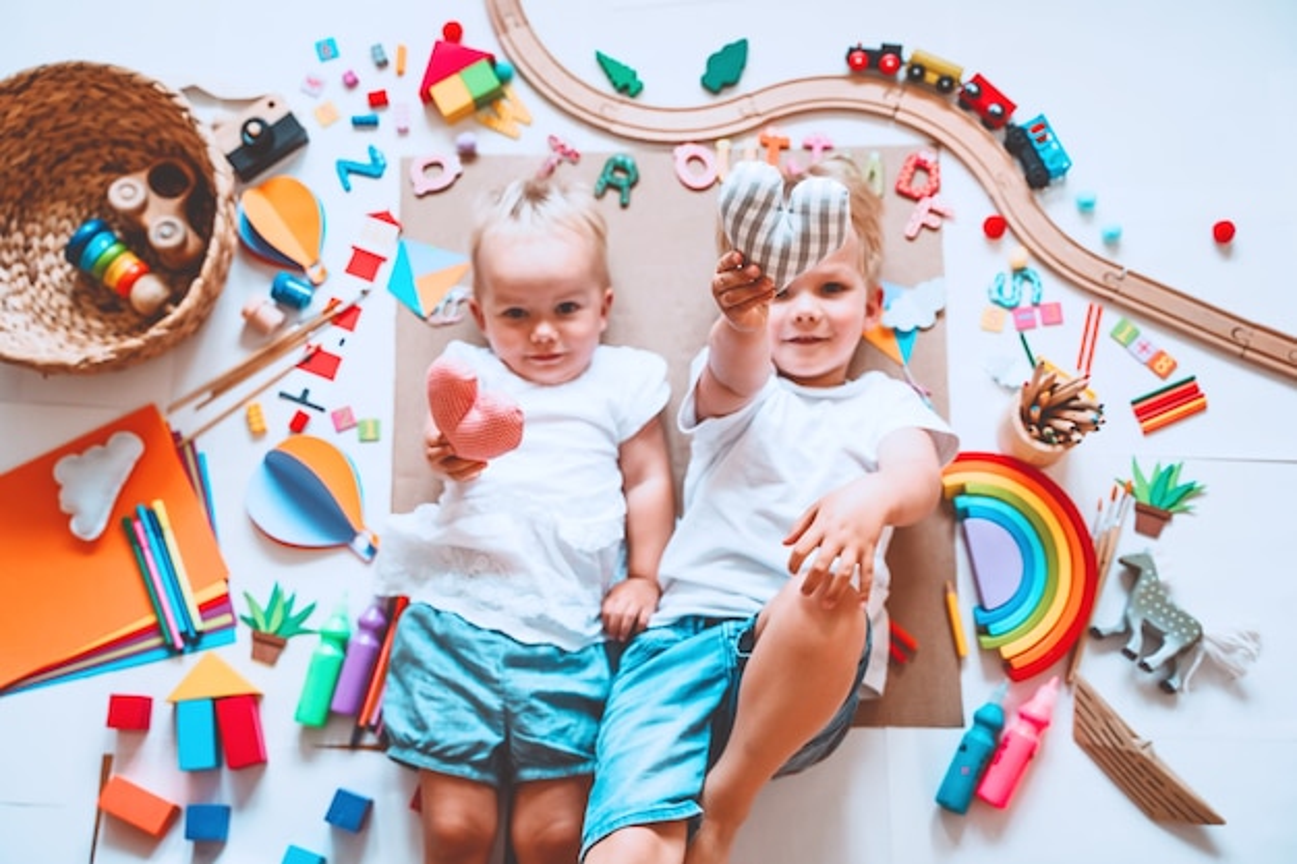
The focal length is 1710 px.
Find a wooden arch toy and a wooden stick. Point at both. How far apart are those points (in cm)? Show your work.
Wooden arch toy: at (1022, 560), depth: about 172.0 cm
Wooden stick: at (264, 355), depth: about 181.6 cm
Gap across the image: about 81.2 cm
Depth gap = 181.6 - 172.0 = 9.6 cm
Distance = sqrt(gap across the image^2 + depth gap^2) = sqrt(81.2^2 + 9.6^2) = 81.8 cm
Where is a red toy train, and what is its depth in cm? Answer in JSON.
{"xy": [972, 100], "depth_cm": 181.8}
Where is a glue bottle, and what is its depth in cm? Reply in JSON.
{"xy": [1018, 746], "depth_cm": 167.1}
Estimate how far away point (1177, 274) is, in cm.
179.7
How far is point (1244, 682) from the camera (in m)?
1.706
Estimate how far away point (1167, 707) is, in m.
1.704
